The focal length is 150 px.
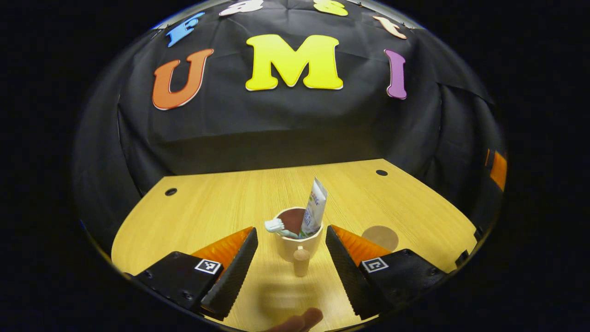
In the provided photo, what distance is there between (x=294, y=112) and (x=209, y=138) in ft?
1.00

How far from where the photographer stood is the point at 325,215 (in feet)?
1.05

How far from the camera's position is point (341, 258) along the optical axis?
0.09 meters

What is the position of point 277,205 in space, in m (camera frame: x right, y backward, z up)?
(-0.038, -0.355, -0.100)

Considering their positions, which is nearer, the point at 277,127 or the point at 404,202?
the point at 404,202

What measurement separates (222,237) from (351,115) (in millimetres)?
575

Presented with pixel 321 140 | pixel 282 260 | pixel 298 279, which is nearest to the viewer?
pixel 298 279

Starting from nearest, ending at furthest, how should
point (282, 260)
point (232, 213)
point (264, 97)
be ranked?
1. point (282, 260)
2. point (232, 213)
3. point (264, 97)

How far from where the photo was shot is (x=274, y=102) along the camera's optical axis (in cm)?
42.3

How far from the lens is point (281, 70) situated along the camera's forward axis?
0.37m

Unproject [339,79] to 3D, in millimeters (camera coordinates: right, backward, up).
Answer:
(160, -405, 359)

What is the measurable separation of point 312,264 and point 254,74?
0.58 m

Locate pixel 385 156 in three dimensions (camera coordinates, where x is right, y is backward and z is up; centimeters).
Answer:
(42.4, -58.0, 7.4)

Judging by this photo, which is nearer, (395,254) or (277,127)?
(395,254)

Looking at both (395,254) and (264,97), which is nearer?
(395,254)

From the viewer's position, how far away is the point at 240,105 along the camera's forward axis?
0.41m

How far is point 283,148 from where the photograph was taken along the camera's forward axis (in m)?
0.50

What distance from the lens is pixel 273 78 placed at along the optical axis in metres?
0.39

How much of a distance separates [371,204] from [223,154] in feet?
1.64

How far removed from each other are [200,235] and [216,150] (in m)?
0.33

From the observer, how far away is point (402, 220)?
27.2cm

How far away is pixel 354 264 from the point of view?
0.07 metres

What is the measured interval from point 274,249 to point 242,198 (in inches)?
7.54
